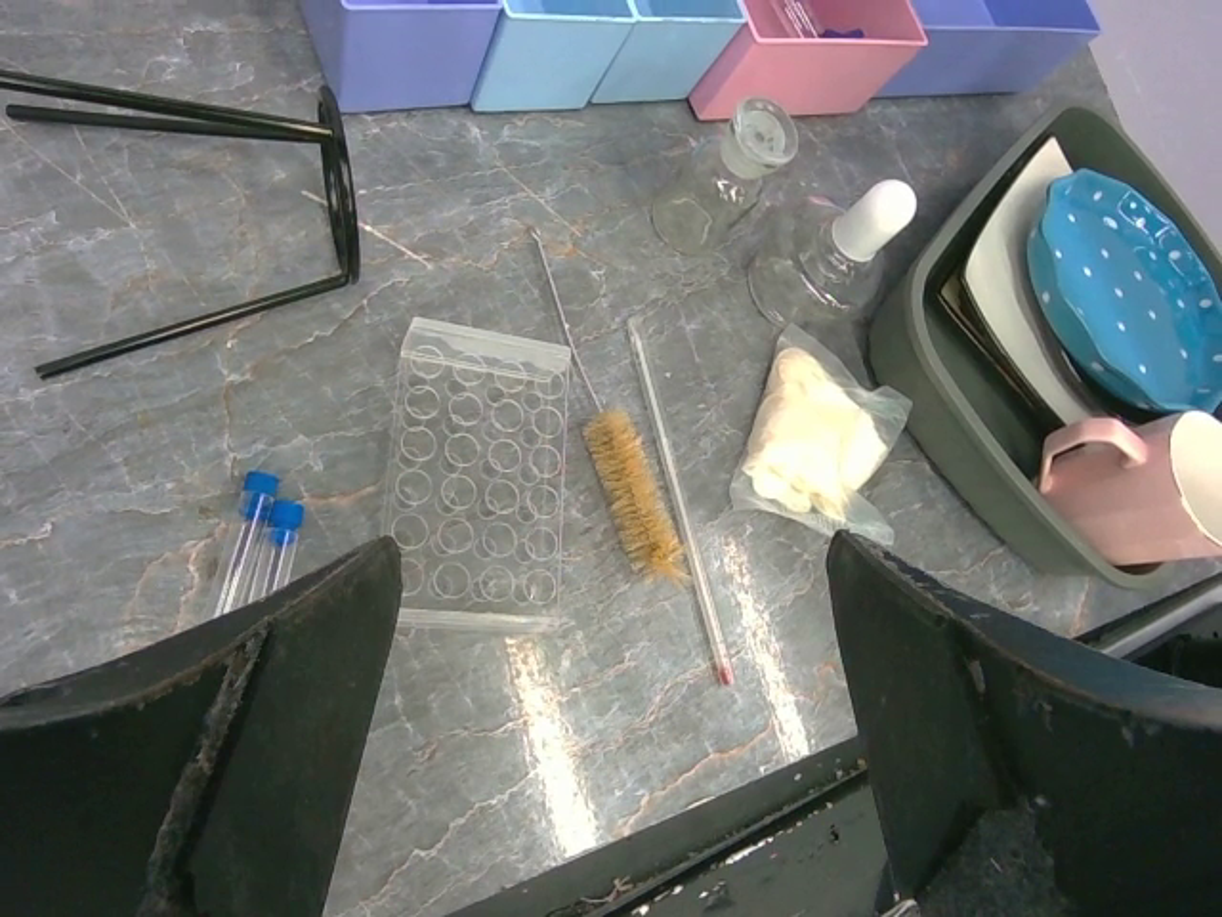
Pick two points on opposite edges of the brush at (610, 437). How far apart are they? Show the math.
Physical size: about 20.1 cm
Opposite edges: (530, 227), (664, 577)
Size in pixels = sqrt((664 - 530)^2 + (577 - 227)^2) = 375 px
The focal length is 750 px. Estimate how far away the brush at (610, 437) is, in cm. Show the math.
Depth = focal length * physical size / size in pixels = 750 * 20.1 / 375 = 40.2 cm
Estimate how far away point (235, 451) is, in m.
0.317
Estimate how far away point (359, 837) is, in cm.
30.0
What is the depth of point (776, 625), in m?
0.406
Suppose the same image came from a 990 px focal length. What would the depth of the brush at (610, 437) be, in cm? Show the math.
Depth = focal length * physical size / size in pixels = 990 * 20.1 / 375 = 53.1 cm
